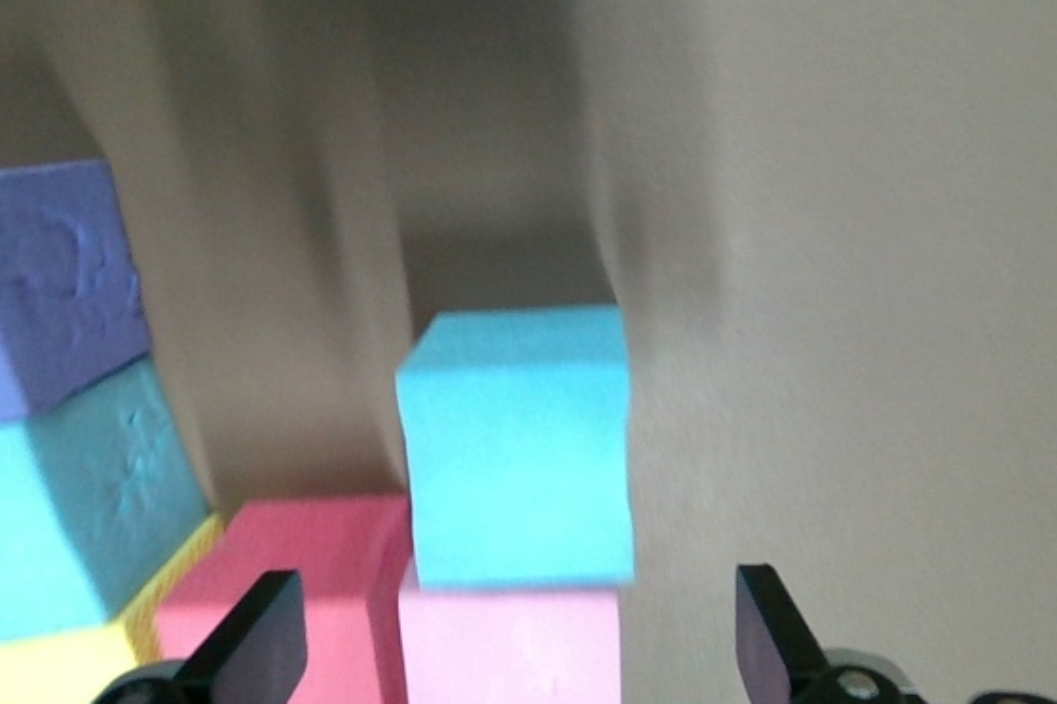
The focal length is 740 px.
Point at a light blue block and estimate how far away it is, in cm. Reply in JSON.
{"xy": [513, 399], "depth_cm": 18.0}
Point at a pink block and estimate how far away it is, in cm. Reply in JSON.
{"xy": [513, 670], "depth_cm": 19.8}
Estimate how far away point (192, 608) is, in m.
0.20
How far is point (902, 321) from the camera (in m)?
0.23
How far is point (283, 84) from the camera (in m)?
0.22
